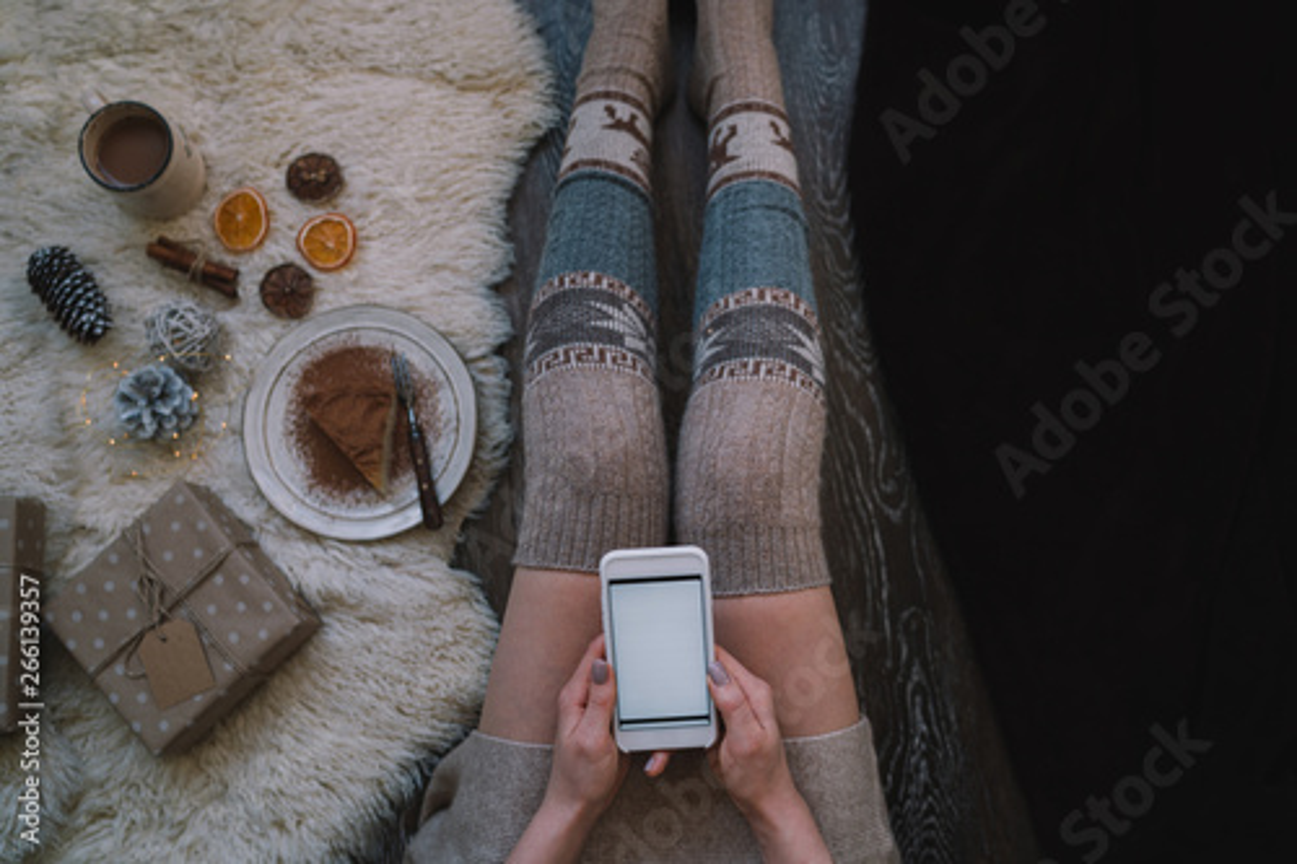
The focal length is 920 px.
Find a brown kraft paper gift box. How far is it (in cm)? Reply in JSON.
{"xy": [180, 618], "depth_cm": 74.7}
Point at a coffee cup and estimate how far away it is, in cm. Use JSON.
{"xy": [141, 159], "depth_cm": 84.4}
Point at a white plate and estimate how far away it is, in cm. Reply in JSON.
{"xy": [434, 421], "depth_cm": 82.1}
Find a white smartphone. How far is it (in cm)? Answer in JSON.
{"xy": [660, 647], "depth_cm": 61.5}
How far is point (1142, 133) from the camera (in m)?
0.80
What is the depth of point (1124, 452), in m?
0.76
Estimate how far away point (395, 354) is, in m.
0.83
